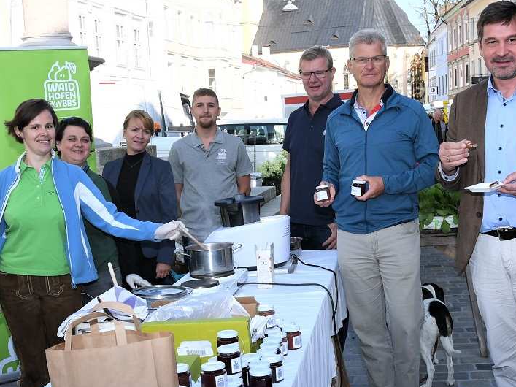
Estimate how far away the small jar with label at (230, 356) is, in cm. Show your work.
Endpoints: (229, 343), (229, 374)
Physical size ≈ 10.9 cm
Size in the image = 374 - 343 = 31 px
Focal length ≈ 700 px
Depth = focal length × physical size / size in the image = 700 × 10.9 / 31 = 246.1 cm
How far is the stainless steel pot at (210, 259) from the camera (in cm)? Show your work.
Endpoints: (185, 259), (233, 259)
Physical size ≈ 26.4 cm
Size in the image = 233 - 185 = 48 px
Depth = focal length × physical size / size in the image = 700 × 26.4 / 48 = 385.0 cm
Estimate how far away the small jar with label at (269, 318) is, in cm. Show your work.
Endpoints: (266, 304), (266, 330)
Physical size ≈ 11.5 cm
Size in the image = 330 - 304 = 26 px
Depth = focal length × physical size / size in the image = 700 × 11.5 / 26 = 309.6 cm
